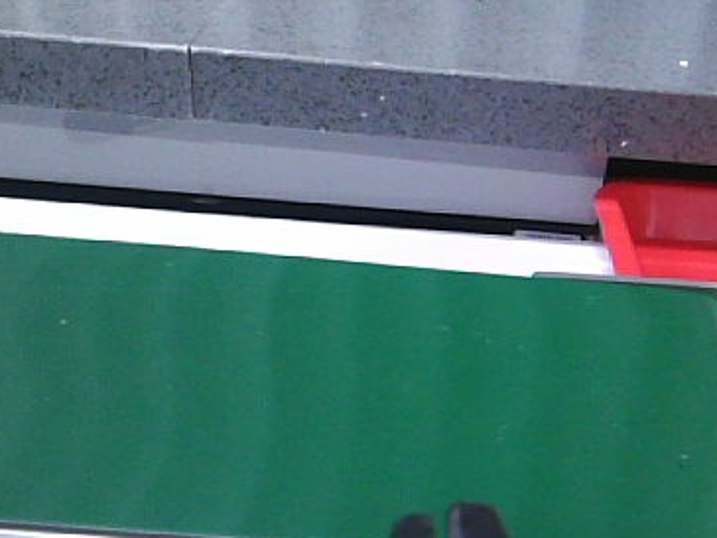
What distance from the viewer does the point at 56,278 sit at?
35.1cm

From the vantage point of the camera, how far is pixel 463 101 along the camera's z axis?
0.50m

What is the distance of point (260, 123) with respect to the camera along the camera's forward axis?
1.712ft

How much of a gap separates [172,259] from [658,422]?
7.26 inches

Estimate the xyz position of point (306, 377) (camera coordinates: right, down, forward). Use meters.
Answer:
(-0.016, 0.034, 0.304)

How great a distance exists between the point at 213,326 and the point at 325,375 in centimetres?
4.6

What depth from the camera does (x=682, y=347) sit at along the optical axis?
324 millimetres

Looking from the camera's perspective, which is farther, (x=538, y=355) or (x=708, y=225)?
(x=708, y=225)

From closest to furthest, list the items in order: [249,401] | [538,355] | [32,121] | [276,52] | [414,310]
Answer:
1. [249,401]
2. [538,355]
3. [414,310]
4. [276,52]
5. [32,121]

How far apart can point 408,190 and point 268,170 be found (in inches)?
3.09

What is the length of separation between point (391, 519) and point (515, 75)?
30.7cm

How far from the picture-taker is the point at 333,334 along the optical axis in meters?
0.33

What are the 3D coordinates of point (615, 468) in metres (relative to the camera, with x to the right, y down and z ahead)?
(0.073, 0.057, 0.269)

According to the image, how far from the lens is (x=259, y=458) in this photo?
27.0cm

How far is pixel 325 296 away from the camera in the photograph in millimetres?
347

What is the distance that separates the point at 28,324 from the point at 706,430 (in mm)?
217

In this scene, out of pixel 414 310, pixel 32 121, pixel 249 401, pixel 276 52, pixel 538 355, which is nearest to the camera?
pixel 249 401

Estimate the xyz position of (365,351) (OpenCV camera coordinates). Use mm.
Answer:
(2, 27, 317)

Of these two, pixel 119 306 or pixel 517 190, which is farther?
pixel 517 190

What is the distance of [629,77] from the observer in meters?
0.51

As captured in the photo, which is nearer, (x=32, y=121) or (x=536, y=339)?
(x=536, y=339)

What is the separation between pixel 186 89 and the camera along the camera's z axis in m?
0.52

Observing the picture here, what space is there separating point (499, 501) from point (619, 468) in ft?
0.13
